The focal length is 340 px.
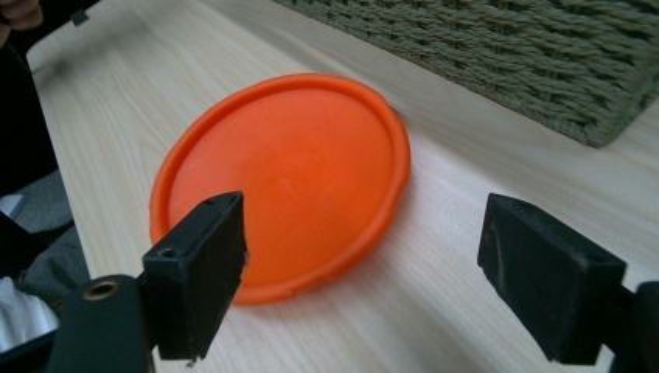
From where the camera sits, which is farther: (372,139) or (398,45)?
(398,45)

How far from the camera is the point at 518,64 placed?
0.529 ft

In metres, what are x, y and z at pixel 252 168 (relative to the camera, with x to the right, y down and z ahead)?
(-0.048, -0.011, 0.211)

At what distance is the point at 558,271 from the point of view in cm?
6.8

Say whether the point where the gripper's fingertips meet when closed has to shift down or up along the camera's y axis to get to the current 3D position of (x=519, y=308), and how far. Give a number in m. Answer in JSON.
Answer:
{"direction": "down", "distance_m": 0.023}

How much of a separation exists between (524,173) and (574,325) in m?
0.11

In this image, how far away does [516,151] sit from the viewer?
170 mm

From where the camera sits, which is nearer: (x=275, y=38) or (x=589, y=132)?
(x=589, y=132)

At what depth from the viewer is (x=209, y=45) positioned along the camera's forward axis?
32.2cm

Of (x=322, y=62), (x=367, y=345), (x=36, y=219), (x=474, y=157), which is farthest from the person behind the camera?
(x=36, y=219)

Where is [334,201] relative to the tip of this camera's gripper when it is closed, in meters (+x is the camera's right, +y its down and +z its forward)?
(-0.006, 0.001, 0.068)

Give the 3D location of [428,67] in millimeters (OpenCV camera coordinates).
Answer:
(63, -76, 215)

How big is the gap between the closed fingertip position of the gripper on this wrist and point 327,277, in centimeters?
5.1

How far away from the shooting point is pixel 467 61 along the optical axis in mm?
185

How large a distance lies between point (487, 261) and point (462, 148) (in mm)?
99

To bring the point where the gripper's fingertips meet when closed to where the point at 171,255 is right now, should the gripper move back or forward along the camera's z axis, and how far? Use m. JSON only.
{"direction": "back", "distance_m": 0.046}

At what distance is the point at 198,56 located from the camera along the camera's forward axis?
0.32 meters

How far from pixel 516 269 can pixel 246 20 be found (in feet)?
1.08

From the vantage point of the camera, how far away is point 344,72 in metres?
0.24

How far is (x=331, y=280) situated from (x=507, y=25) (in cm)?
14.4

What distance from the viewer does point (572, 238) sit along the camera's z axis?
7.0 centimetres

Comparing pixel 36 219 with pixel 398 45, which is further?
pixel 36 219

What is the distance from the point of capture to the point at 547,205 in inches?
5.96

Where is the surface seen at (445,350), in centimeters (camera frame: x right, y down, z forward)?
(4.7, 6.6, 13.5)

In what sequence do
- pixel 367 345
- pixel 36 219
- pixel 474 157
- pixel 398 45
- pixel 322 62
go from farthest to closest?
pixel 36 219 → pixel 322 62 → pixel 398 45 → pixel 474 157 → pixel 367 345

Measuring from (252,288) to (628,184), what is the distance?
174 mm
